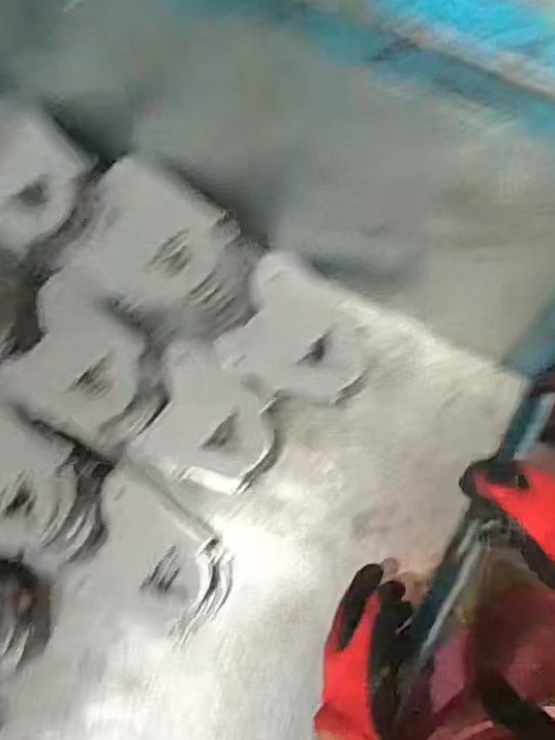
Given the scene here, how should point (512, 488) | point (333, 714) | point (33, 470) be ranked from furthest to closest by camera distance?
point (33, 470), point (512, 488), point (333, 714)

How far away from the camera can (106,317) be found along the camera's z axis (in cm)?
65.9

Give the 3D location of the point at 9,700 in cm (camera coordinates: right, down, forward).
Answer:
(-28.3, 34.9, 63.2)

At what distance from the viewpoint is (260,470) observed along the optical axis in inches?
26.05

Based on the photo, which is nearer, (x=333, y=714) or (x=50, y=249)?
(x=333, y=714)

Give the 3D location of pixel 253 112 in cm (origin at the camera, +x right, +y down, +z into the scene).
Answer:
(-2.2, -24.9, 63.5)

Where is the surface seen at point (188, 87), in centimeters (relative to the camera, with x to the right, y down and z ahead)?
(-8.5, -27.2, 63.8)

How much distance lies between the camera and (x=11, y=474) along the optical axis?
609 mm

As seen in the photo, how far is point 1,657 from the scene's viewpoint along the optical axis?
0.621 metres

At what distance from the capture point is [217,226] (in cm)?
64.6

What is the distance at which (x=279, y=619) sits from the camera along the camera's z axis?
637 mm

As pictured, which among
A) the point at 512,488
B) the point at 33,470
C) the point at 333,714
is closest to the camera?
the point at 333,714

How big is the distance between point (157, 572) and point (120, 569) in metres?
0.040

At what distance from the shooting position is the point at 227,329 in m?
0.670

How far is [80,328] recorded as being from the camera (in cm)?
65.8

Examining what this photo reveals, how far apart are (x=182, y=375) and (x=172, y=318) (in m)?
0.061

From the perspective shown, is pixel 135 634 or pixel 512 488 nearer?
pixel 512 488

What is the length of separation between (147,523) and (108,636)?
129 millimetres

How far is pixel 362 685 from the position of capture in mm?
423

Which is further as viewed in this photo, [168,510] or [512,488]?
[168,510]

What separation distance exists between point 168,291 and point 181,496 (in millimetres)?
215

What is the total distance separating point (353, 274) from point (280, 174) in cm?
12.6

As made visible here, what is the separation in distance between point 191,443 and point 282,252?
0.737 feet
